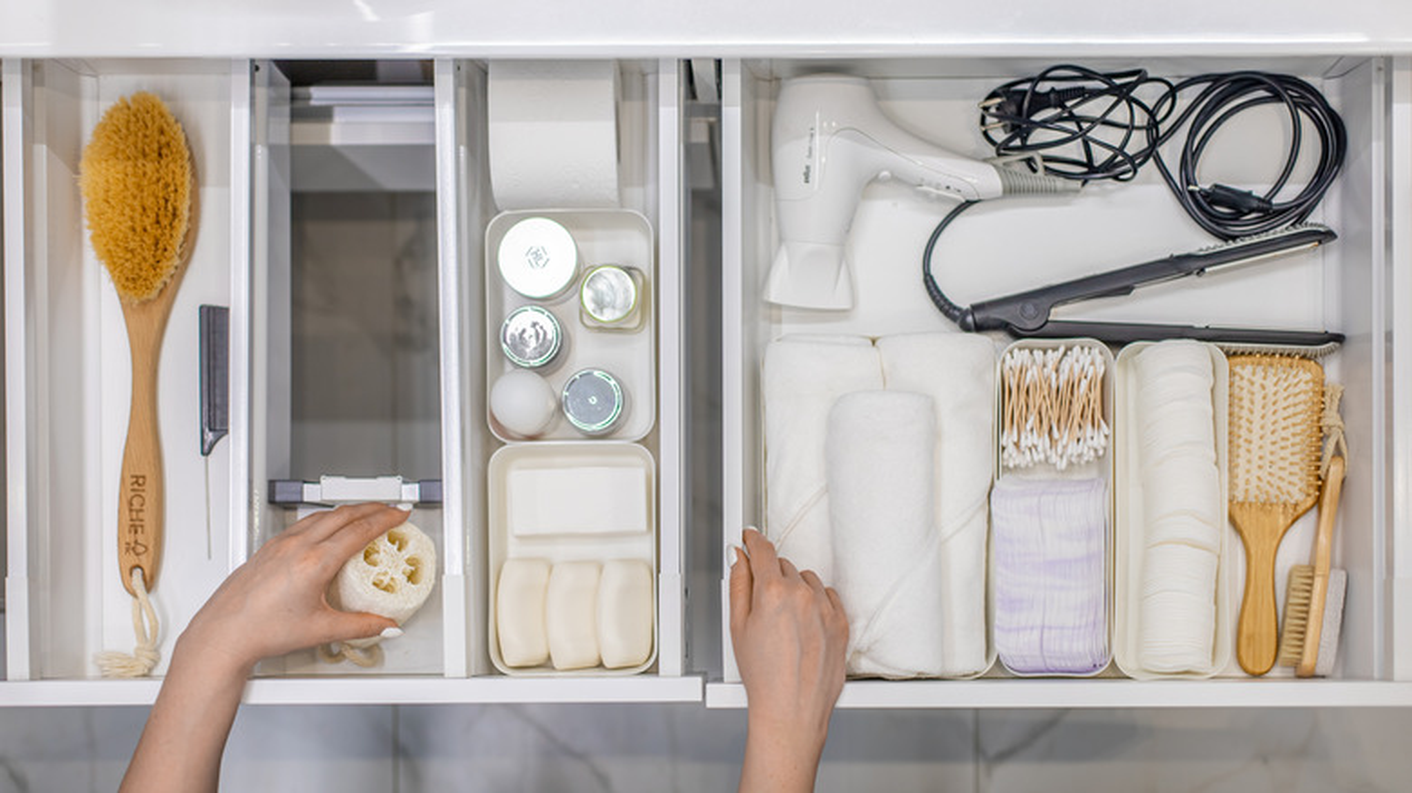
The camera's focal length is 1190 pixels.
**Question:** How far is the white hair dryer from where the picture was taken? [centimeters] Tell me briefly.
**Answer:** About 80.6 cm.

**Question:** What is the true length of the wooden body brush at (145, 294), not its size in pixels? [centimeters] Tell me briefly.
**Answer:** Approximately 39.6 cm.

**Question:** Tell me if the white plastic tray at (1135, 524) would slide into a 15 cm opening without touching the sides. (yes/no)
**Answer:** yes

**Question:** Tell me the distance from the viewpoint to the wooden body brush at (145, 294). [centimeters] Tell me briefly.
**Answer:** About 81.5 cm from the camera.

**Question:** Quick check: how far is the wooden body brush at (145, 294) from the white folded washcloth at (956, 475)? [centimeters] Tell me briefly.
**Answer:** Best guess: 56.4 cm.

